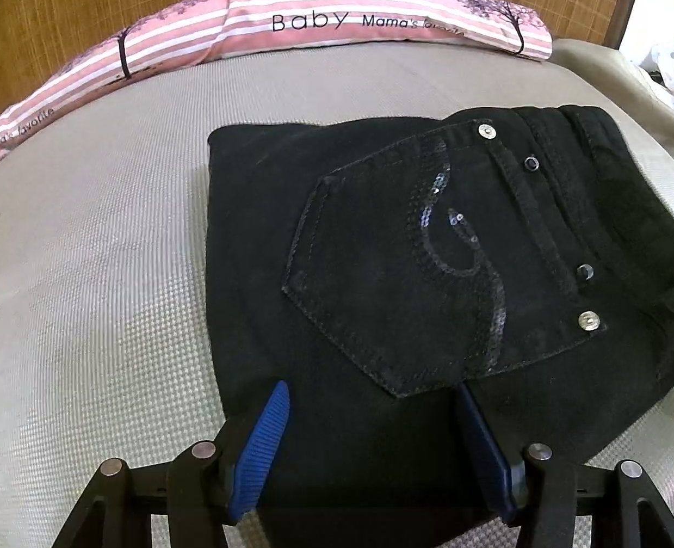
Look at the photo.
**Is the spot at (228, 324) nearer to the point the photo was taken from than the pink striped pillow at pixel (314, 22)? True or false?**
True.

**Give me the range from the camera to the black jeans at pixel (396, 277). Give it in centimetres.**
13 cm.

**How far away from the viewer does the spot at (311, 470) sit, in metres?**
0.10 m.

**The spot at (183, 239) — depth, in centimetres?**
18 cm.

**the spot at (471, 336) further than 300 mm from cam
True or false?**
False.

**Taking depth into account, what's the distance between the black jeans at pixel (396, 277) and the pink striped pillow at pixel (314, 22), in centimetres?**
37 cm.

